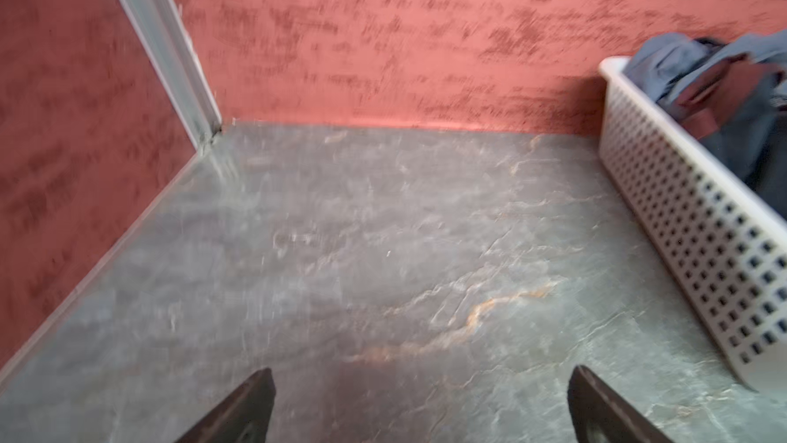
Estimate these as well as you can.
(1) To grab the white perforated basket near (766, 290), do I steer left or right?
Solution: Right
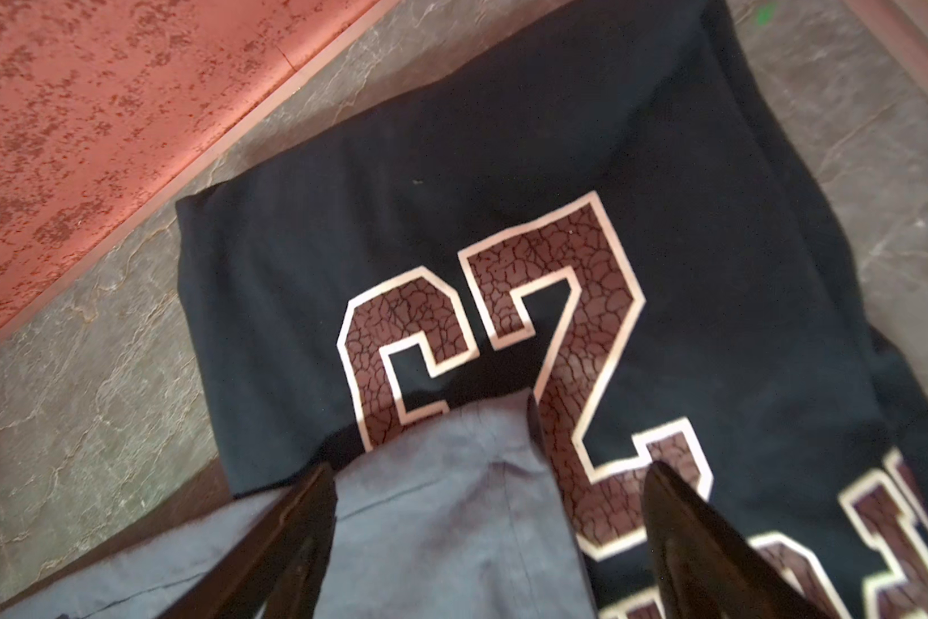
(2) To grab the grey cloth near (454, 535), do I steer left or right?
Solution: Left
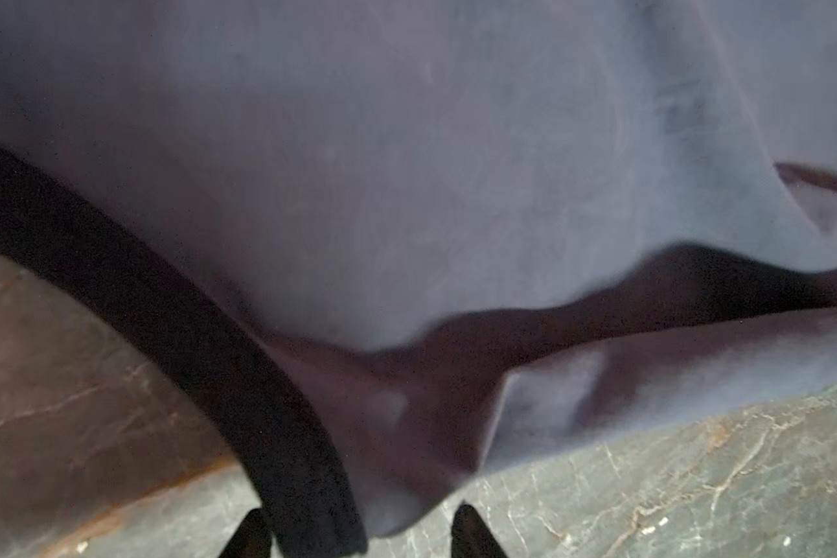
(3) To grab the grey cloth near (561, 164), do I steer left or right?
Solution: Right
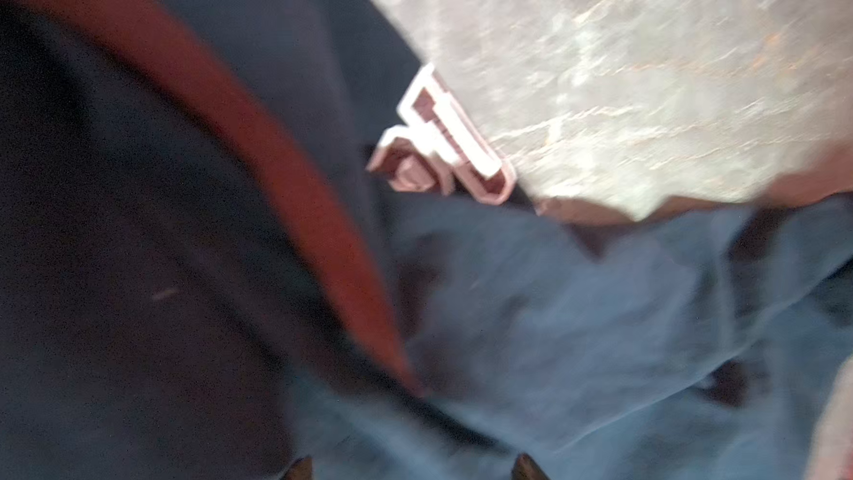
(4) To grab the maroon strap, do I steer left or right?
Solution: Left
